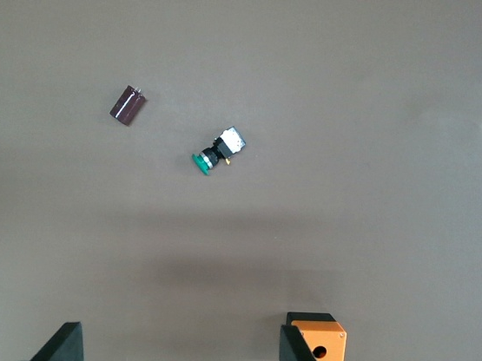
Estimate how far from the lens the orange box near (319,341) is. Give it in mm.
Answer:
I'd estimate 510 millimeters.
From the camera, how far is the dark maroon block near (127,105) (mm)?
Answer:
Looks like 493 millimeters.
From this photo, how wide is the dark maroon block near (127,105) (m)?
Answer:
About 0.033 meters.
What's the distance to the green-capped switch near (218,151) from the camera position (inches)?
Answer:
About 19.8 inches.
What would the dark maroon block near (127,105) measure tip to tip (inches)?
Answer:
My estimate is 2.1 inches.
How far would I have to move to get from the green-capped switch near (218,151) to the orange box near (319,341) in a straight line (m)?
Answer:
Roughly 0.327 meters in a straight line.
